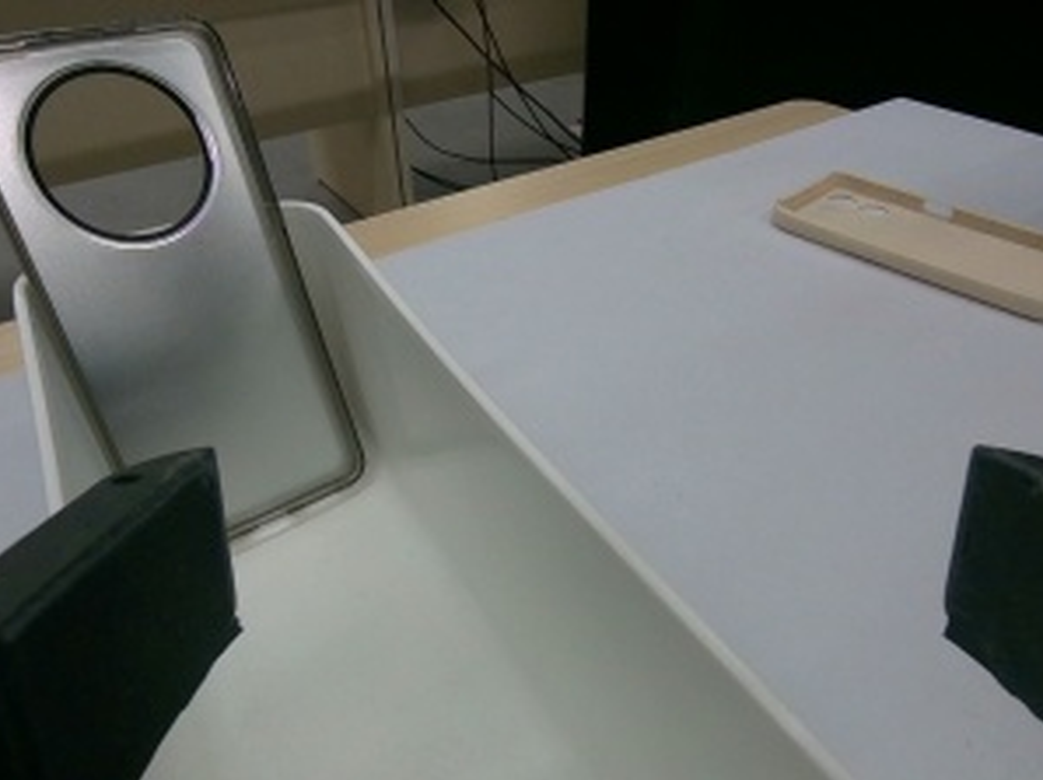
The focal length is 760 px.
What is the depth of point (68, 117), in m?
1.385
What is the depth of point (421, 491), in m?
0.254
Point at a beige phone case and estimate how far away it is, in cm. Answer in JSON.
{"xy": [1006, 264], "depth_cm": 41.4}
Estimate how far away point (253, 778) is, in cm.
20.4
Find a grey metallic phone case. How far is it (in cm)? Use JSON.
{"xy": [176, 302], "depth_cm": 24.7}
